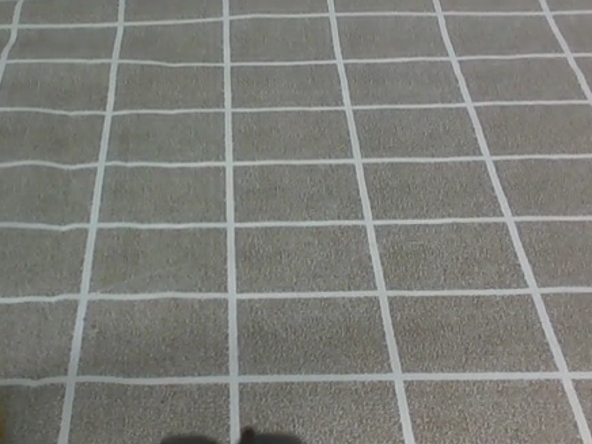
Camera distance of the point at column 493, row 8? [metres]

0.584

Camera distance of the point at column 528, row 334? [metres]

0.390

Camera distance of the point at column 526, row 148? [metres]

0.482

Camera distance of the point at column 501, row 255? [metres]

0.425

Camera distance of the point at column 501, row 23? [metres]

0.570

Camera distance of the point at column 428, row 246? [metres]

0.429

How far is it from the point at column 501, row 23 over to the point at column 264, row 205? [metres]

0.182

Say whether the point at column 264, row 205 is located less than 0.3 m from the camera that shot this. Answer yes or no.

No.

